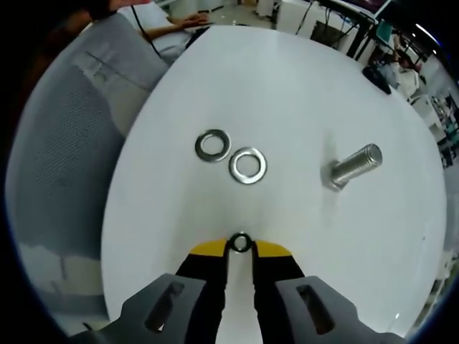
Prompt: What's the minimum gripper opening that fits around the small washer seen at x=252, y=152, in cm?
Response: 3.5 centimeters wide.

